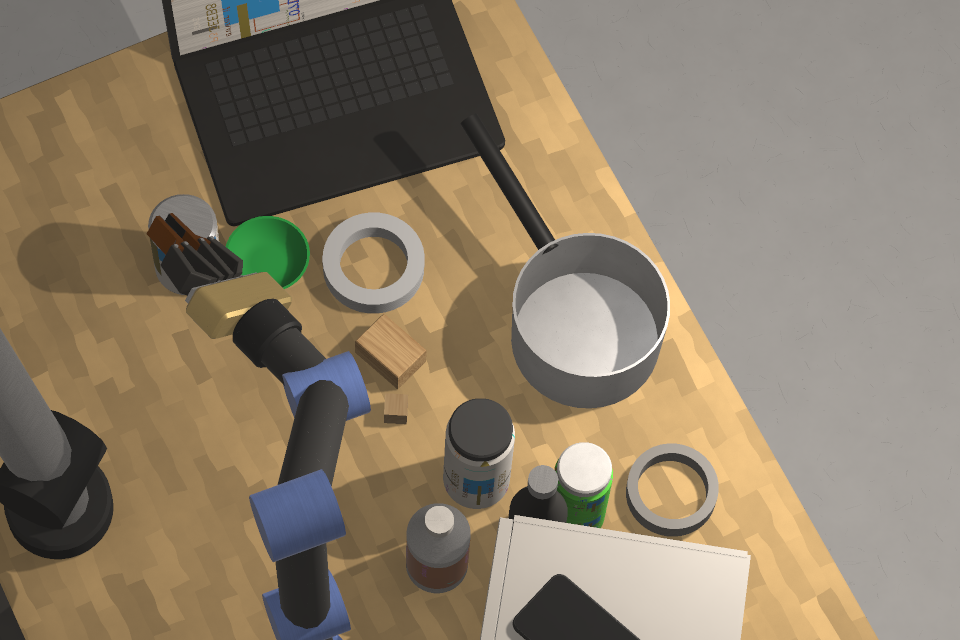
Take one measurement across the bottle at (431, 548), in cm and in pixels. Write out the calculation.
Real size ≈ 6.5 cm
Opposite edges: (406, 548), (469, 548)
Apparent size = 469 - 406 = 63 px
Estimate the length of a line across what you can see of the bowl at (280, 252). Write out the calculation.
Real size ≈ 9.3 cm
Opposite edges: (230, 235), (308, 262)
Apparent size = √((308 - 230)² + (262 - 235)²) = 83 px
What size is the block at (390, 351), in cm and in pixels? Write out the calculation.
Real size ≈ 7.0 cm
Opposite edges: (366, 330), (414, 372)
Apparent size = √((414 - 366)² + (372 - 330)²) = 64 px
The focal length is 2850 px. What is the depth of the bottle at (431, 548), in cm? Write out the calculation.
Distance = focal length × real size / apparent size = 2850 × 6.5 / 63 = 294.0 cm
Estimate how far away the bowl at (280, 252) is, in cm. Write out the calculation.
Distance = focal length × real size / apparent size = 2850 × 9.3 / 83 = 319.3 cm
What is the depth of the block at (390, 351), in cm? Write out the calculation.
Distance = focal length × real size / apparent size = 2850 × 7.0 / 64 = 311.7 cm
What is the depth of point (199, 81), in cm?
325.0
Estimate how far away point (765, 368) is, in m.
4.081
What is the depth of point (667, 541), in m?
2.829
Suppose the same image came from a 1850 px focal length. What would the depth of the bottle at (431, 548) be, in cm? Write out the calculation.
Distance = focal length × real size / apparent size = 1850 × 6.5 / 63 = 190.9 cm
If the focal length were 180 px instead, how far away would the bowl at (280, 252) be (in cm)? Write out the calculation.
Distance = focal length × real size / apparent size = 180 × 9.3 / 83 = 20.2 cm
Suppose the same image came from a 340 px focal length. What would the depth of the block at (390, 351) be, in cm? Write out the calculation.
Distance = focal length × real size / apparent size = 340 × 7.0 / 64 = 37.2 cm
